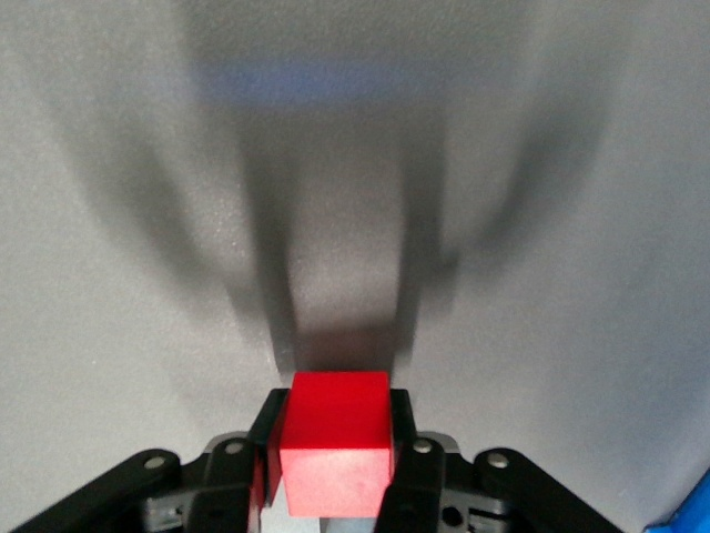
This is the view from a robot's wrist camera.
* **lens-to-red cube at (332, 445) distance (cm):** 12.7
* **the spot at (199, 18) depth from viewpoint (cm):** 9.2
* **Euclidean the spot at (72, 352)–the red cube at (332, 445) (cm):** 9.2
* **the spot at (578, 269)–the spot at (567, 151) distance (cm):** 4.9
